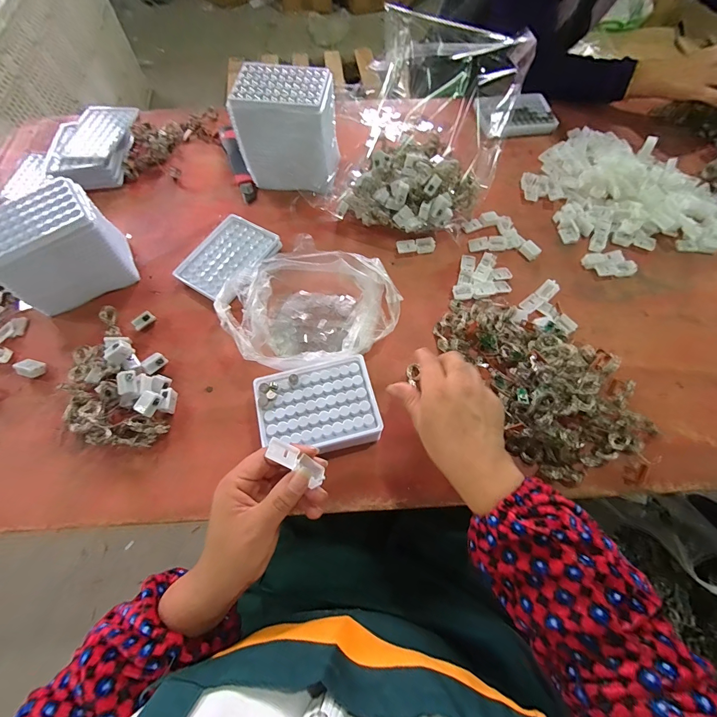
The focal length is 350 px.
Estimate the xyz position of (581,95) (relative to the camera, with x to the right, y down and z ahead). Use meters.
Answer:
(0.434, -0.511, 0.673)

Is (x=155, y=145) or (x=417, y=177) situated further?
(x=155, y=145)

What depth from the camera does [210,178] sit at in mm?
587

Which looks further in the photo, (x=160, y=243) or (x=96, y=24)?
(x=96, y=24)

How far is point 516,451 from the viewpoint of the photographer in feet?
1.262

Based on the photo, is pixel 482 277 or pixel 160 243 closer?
pixel 482 277

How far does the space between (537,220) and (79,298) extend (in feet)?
2.239

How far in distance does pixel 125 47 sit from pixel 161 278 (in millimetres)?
1510

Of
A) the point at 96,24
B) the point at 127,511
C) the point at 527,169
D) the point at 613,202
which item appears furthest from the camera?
the point at 96,24

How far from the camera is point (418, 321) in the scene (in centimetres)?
46.8

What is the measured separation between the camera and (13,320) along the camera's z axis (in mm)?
466

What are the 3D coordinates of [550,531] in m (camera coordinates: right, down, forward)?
(0.141, 0.127, 0.254)

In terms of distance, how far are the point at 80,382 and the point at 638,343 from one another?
692mm

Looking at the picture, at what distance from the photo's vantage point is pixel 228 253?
1.636 ft

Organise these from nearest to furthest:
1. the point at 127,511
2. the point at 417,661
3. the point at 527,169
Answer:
1. the point at 417,661
2. the point at 127,511
3. the point at 527,169

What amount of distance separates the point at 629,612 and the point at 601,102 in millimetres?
837

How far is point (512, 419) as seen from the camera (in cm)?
37.9

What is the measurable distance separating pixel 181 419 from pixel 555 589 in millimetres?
400

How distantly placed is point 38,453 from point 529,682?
55.8cm

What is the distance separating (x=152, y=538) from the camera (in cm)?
83.6

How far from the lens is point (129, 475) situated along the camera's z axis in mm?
386

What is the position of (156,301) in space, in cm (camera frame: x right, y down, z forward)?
(-28.3, -8.0, 48.4)

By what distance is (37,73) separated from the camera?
939mm
